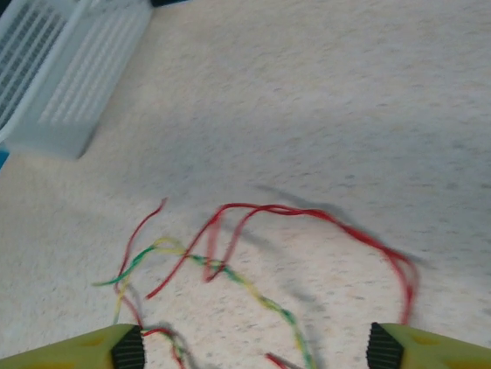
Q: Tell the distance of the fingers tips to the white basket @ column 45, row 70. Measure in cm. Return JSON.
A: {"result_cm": 42.6}
